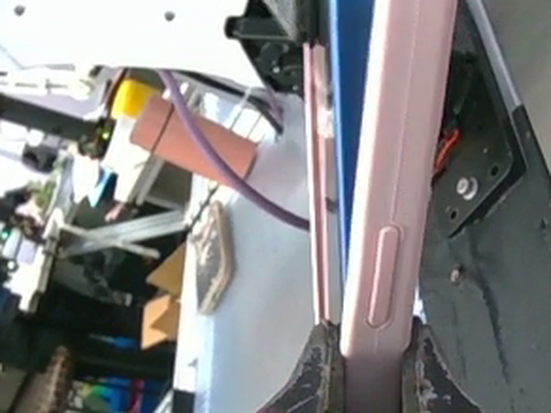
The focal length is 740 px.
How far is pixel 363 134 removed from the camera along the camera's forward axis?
0.361 ft

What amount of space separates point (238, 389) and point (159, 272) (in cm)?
215.5

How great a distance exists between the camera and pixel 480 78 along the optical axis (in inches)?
18.00

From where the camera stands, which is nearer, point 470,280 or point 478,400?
point 478,400

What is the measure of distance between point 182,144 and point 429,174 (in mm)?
767

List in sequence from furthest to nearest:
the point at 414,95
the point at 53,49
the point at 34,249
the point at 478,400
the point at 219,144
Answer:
the point at 34,249
the point at 219,144
the point at 53,49
the point at 478,400
the point at 414,95

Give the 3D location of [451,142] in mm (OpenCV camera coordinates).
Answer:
(112, -41, 461)

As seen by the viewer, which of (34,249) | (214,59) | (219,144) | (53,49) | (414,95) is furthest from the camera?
(34,249)

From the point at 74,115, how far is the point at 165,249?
5.615 feet

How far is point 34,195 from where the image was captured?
3580 millimetres

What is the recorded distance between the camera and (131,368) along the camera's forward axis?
306.5 centimetres

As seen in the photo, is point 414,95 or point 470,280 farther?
point 470,280

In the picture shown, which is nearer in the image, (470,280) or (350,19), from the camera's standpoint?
(350,19)

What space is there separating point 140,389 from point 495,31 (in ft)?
9.688

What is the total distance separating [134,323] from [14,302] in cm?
50.9

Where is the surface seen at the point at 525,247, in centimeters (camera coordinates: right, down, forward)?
(13.1, 2.2, 37.4)

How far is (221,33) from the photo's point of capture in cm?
43.0

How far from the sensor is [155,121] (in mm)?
857

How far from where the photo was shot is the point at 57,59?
0.500m

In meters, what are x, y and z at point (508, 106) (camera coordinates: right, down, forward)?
(0.141, -0.061, 0.436)

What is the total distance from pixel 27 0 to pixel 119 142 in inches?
38.45

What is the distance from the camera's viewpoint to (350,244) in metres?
0.117

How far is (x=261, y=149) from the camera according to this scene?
878mm
